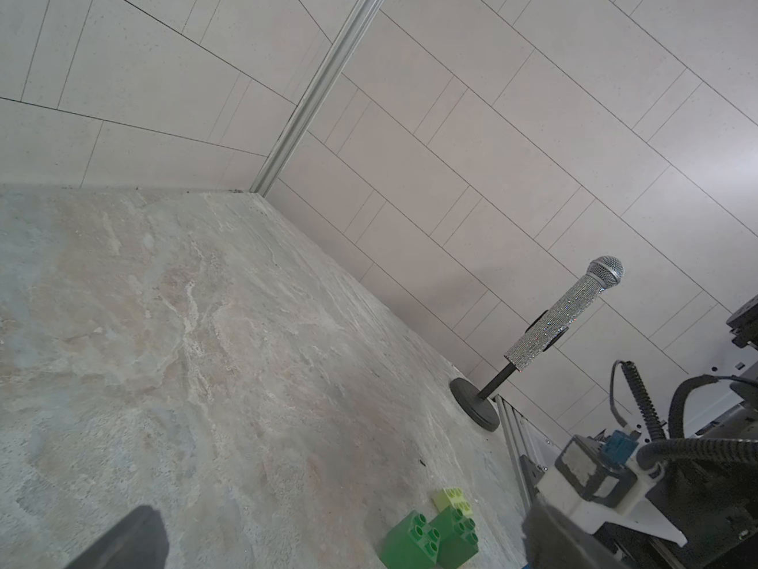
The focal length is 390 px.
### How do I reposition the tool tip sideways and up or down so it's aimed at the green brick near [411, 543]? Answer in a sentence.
Translate 4.9 centimeters to the right and 22.9 centimeters down.

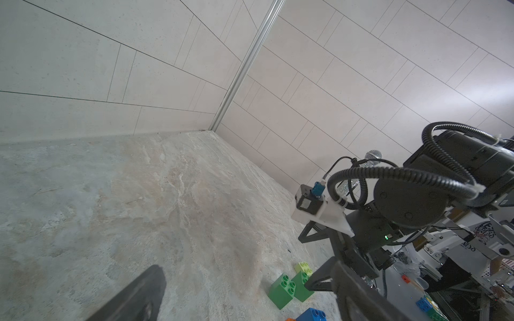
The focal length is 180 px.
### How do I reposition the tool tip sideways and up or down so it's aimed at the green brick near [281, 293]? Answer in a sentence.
Translate 5.3 centimeters to the right and 25.2 centimeters down.

